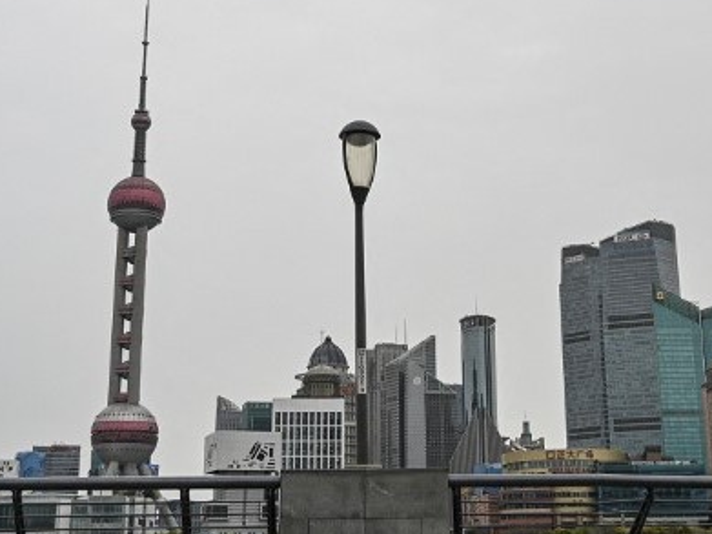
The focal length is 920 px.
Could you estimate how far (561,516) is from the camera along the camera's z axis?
8.28 meters

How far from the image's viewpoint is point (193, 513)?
8.19 metres

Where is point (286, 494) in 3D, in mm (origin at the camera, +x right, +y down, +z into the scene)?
(-579, 1970, 7921)

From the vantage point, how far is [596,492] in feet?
30.6

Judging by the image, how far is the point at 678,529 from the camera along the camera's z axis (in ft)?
30.1

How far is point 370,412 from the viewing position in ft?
29.2

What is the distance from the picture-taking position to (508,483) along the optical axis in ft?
24.6

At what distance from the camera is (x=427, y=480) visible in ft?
25.7

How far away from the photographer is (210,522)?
7892 mm

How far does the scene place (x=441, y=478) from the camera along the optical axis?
25.8 feet
